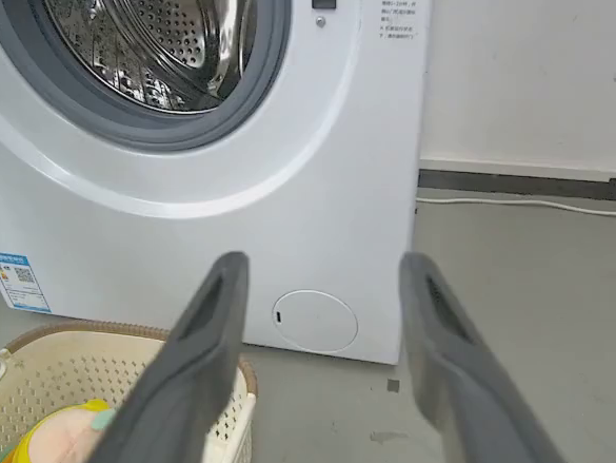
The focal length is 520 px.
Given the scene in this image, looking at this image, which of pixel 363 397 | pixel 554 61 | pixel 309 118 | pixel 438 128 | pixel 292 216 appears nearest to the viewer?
pixel 309 118

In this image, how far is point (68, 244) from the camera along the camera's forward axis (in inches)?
27.11

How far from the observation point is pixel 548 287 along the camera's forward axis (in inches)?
33.12

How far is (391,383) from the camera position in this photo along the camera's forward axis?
0.694 metres

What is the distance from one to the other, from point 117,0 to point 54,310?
46.3 cm

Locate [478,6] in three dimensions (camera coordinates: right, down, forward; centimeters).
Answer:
(30.0, -39.4, 90.6)

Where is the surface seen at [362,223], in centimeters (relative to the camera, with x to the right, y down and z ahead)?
(6.0, -0.9, 56.3)

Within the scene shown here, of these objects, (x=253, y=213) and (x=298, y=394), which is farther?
(x=298, y=394)

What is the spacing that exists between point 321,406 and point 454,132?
2.063 feet

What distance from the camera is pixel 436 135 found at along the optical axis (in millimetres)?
1048

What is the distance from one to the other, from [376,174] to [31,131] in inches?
16.37

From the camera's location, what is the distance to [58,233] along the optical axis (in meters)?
0.682

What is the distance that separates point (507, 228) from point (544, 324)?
0.861 feet

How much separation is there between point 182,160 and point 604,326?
0.649m

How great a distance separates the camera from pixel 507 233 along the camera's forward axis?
971 mm

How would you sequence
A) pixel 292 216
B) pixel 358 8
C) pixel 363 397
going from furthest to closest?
pixel 363 397 → pixel 292 216 → pixel 358 8

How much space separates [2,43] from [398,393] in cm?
63.0

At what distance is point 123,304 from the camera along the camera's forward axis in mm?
731

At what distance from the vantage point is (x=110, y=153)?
2.006 ft

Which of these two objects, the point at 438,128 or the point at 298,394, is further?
the point at 438,128

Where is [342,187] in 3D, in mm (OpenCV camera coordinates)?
(37, -47, 544)

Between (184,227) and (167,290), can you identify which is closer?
(184,227)

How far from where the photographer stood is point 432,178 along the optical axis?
1.096 meters
